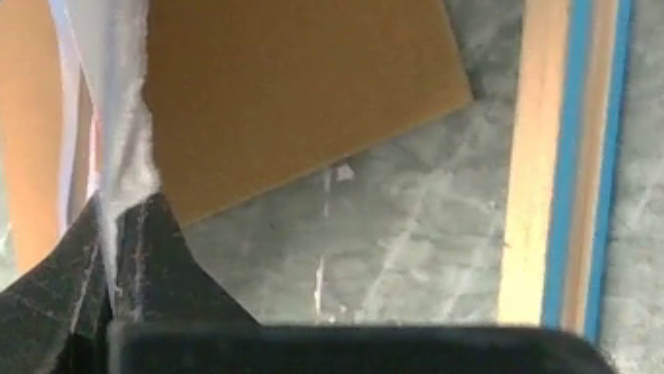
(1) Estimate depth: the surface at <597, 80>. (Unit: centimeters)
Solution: Somewhere near 25 centimeters.
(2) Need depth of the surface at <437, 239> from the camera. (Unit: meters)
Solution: Looks like 0.31 meters.
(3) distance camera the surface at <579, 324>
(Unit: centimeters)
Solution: It's roughly 27 centimeters from the lens.
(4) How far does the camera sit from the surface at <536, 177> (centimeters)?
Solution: 25 centimeters.
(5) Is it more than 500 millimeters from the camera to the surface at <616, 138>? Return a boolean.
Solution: False
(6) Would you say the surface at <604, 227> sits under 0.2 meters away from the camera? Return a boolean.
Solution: False
